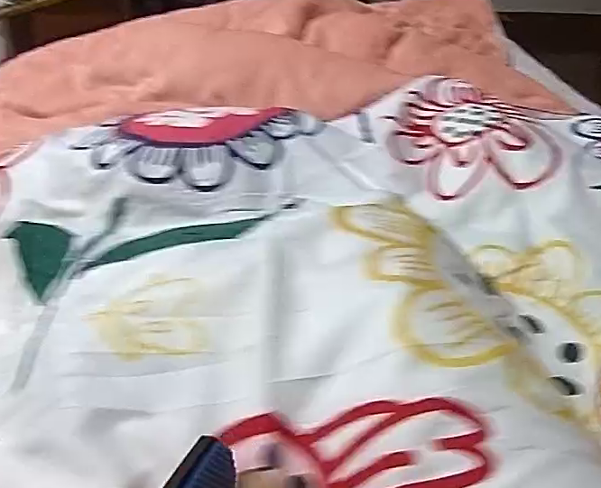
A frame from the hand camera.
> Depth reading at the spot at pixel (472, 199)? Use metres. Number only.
0.476
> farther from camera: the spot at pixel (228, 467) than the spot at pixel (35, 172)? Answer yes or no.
No
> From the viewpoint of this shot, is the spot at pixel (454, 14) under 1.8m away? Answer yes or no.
Yes
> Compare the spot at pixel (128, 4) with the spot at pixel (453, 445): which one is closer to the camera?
spot at pixel (453, 445)
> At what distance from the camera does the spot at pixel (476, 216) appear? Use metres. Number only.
0.465
